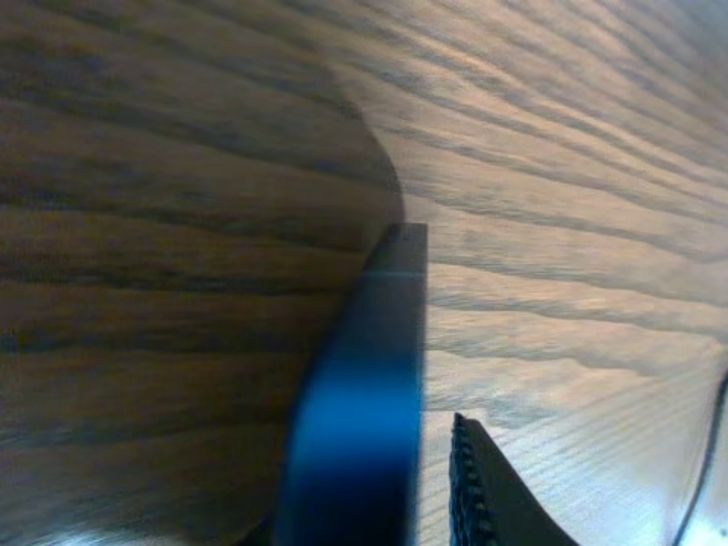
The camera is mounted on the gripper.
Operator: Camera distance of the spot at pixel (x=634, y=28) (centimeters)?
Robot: I'd estimate 13.0 centimeters.
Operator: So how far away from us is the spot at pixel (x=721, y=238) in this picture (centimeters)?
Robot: Its depth is about 20.7 centimeters.
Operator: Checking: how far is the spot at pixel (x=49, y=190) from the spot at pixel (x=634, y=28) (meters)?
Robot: Somewhere around 0.144 meters.
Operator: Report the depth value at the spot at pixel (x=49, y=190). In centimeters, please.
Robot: 6.7 centimeters.
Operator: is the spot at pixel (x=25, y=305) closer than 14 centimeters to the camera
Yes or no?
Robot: Yes.
